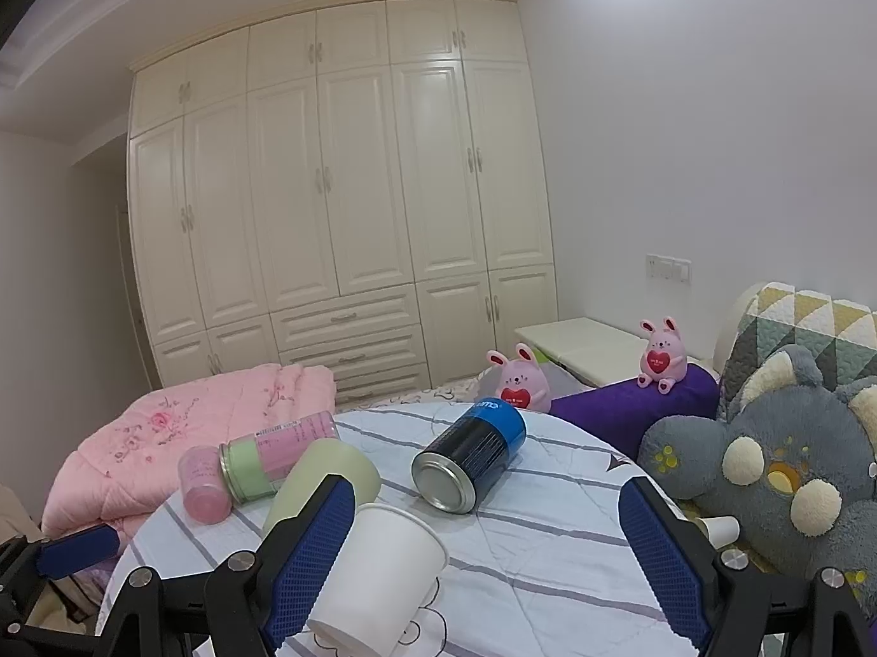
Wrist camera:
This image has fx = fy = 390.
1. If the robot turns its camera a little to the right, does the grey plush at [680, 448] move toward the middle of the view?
yes
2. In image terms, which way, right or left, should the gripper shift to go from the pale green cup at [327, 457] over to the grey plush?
right
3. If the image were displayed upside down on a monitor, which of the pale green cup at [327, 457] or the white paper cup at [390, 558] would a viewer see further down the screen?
the pale green cup
